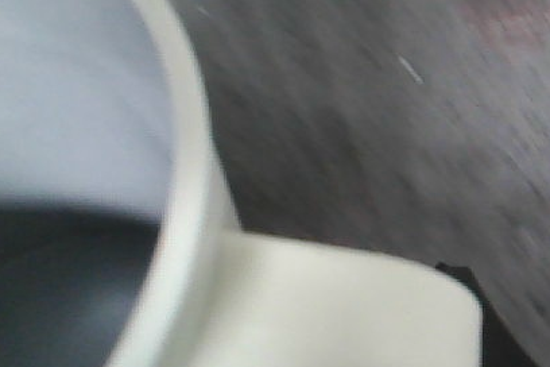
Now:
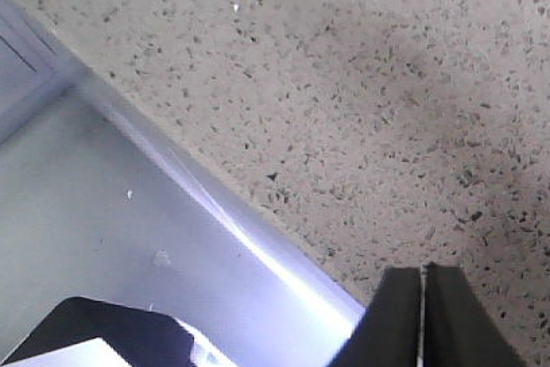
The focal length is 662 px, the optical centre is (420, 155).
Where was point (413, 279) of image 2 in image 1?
on the gripper
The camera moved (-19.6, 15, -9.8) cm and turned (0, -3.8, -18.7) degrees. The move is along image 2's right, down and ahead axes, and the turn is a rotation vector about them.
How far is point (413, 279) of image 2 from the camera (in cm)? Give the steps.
Same point in image 1: it moves with the camera, so can't triangulate
Estimated depth ≈ 10.6 cm
